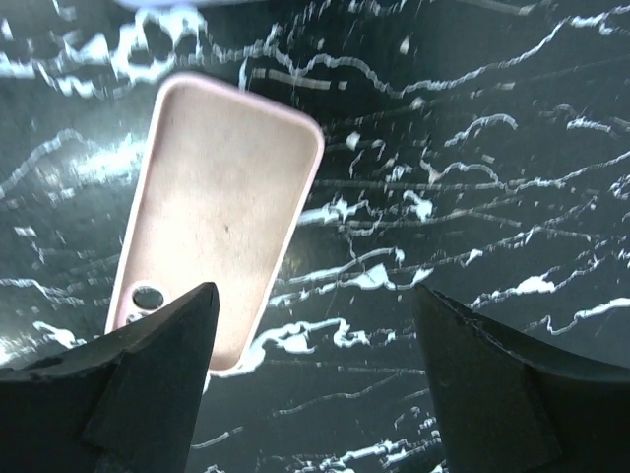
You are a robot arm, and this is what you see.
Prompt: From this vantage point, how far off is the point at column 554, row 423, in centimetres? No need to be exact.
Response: 6

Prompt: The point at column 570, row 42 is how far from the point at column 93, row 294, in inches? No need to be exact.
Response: 11

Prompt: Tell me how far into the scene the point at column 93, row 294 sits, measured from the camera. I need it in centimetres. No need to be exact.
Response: 20

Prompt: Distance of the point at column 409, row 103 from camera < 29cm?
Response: Yep

